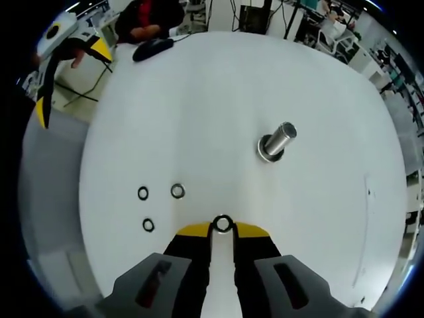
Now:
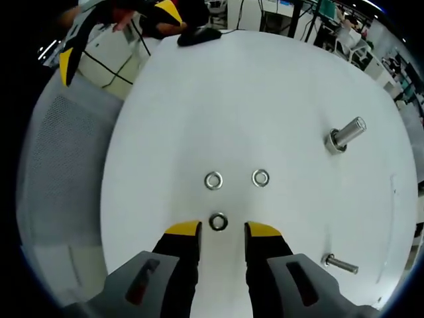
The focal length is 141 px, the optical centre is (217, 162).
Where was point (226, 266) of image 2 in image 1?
hidden
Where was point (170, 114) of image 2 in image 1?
[118, 136]
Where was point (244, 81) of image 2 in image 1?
[179, 95]
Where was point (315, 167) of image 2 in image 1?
[238, 178]
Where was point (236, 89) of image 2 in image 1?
[169, 106]
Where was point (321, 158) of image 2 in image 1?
[248, 169]
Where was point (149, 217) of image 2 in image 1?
[108, 219]
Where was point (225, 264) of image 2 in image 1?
hidden
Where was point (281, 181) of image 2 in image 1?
[198, 193]
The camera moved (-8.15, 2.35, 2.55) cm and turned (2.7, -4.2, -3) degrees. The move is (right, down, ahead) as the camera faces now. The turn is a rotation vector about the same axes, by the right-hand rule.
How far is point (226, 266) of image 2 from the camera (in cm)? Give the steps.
Match in image 1: hidden, so can't triangulate
Estimated depth ≈ 11.4 cm
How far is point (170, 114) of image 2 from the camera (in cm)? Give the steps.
Match in image 1: (118, 136)
Lens distortion: too large to triangulate
Estimated depth ≈ 17.3 cm
